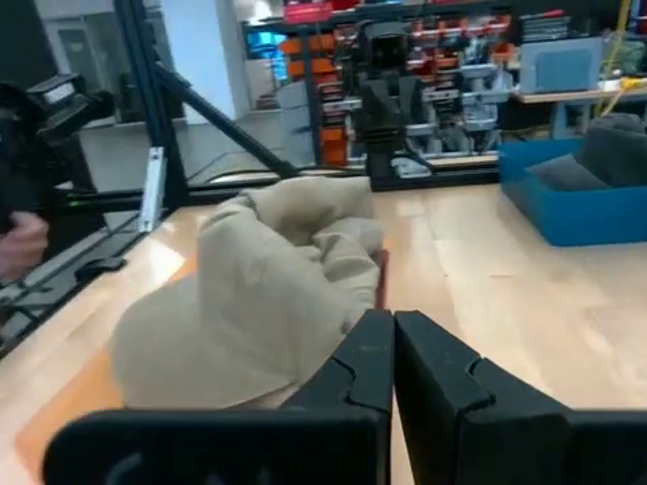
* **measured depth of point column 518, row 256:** 474 millimeters
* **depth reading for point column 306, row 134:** 2738 millimeters
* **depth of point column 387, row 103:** 518 millimeters
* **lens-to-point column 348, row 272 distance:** 268 millimeters
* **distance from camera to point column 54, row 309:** 496 millimeters
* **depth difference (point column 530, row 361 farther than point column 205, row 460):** 284 millimeters
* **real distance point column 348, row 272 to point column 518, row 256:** 288 millimeters
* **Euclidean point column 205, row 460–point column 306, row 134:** 2790 millimeters
